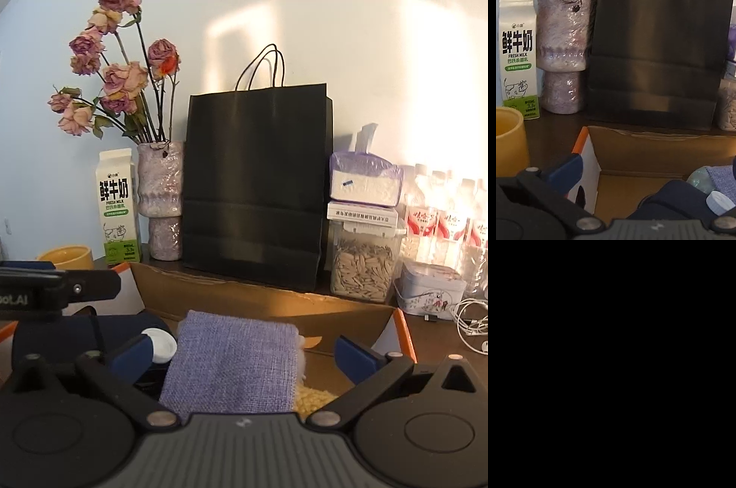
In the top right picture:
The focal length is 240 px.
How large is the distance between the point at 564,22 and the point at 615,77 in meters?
0.14

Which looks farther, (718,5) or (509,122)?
(718,5)

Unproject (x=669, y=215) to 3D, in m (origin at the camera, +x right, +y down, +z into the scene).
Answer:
(0.035, 0.068, 0.153)

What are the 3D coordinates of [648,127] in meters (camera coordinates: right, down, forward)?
(0.064, 0.016, 0.470)

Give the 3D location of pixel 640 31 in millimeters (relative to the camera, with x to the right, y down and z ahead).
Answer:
(43, -162, 412)

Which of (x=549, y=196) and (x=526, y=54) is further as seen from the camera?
(x=526, y=54)

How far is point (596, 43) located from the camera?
428mm

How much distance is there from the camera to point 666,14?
15.48 inches

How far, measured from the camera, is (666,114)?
460mm

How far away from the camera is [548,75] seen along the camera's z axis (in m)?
0.47

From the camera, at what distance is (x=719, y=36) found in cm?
38.2

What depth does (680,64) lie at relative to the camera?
42.1cm

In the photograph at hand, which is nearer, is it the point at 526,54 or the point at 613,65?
the point at 526,54

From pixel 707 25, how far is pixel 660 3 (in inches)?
3.80

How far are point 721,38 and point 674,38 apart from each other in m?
0.09

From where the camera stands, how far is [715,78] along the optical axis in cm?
41.6

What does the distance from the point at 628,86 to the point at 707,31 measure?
7.30 inches

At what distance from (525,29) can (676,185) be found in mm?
358

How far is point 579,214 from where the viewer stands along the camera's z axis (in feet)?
0.23

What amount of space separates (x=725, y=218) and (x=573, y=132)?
38.4cm

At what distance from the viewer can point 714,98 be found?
1.421 ft

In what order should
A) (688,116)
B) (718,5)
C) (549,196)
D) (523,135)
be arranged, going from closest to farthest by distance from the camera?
(549,196), (523,135), (718,5), (688,116)

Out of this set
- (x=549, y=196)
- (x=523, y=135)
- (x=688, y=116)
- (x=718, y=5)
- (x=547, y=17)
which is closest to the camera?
(x=549, y=196)
